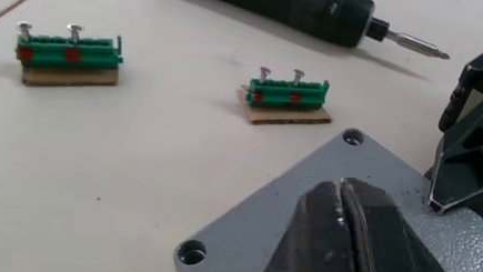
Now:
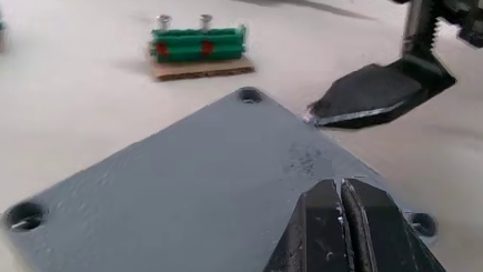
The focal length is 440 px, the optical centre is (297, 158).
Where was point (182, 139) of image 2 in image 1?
hidden
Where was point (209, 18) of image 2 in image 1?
[301, 74]
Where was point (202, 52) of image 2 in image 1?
[290, 102]
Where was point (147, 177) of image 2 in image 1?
hidden
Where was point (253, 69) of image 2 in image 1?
[330, 120]
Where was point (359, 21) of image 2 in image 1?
[416, 81]
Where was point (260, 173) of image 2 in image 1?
hidden
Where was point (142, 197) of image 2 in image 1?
hidden
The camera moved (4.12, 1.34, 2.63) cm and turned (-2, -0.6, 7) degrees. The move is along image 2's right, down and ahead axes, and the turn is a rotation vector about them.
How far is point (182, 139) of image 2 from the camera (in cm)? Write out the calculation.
Match in image 1: hidden, so can't triangulate
Depth ≈ 12.3 cm
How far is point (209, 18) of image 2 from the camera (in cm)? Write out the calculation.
Match in image 1: (301, 74)
Lens distortion: small
With the camera's turn undone = (301, 74) rotated by (2, 0.6, -7) degrees = (294, 58)
Shift in x = 294 - 209 = 85 px
Pixels from centre = 294 - 297 = -3 px
Depth = (focal length * move right - pixels from centre * move ahead) / shift = (440 * 4.12 - (-3) * 2.63) / 85 = (1812.8 - (-7.89)) / 85 = 1820.69 / 85 = 21.4 cm
